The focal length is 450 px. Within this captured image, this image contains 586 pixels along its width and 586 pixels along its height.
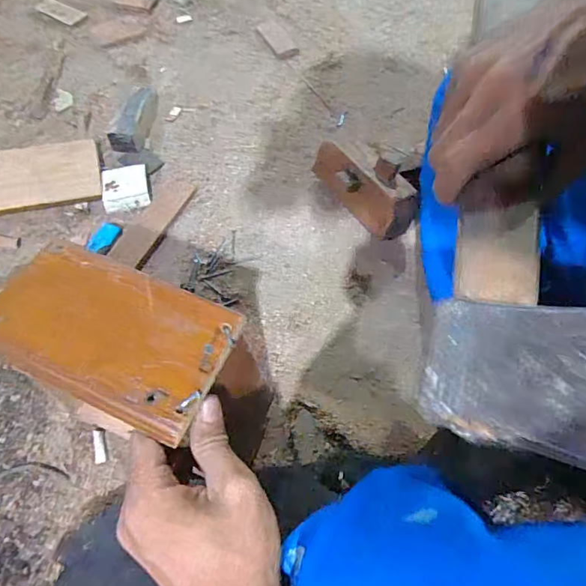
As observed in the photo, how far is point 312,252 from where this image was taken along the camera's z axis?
20.94 inches

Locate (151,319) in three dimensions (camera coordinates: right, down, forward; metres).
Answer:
(-0.091, 0.017, 0.294)

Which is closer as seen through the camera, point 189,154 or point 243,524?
point 243,524

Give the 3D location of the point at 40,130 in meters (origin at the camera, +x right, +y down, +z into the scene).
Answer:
(-0.343, -0.221, 0.617)

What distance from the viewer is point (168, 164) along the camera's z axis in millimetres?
594

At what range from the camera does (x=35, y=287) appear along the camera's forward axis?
30.5cm

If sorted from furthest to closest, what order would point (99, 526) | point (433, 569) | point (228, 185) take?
1. point (228, 185)
2. point (99, 526)
3. point (433, 569)

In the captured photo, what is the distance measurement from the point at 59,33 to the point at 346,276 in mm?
632

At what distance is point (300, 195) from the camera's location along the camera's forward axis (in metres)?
0.568

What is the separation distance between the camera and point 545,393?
189 mm

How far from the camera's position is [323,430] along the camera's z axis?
427 millimetres

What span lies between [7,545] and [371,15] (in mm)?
868

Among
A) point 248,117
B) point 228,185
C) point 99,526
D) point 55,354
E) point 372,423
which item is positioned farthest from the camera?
point 248,117

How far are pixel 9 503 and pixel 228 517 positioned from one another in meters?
0.282

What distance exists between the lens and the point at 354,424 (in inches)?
17.32

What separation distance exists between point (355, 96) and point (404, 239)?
26.1 cm

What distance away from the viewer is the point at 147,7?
76.6 centimetres

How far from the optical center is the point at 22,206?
21.18 inches

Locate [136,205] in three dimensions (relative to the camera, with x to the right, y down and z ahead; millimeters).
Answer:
(-189, -106, 550)

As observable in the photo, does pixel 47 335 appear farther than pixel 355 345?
No

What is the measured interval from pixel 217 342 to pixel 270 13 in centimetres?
70.5

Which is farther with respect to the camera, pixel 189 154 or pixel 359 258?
pixel 189 154

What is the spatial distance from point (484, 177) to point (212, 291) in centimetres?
32.7
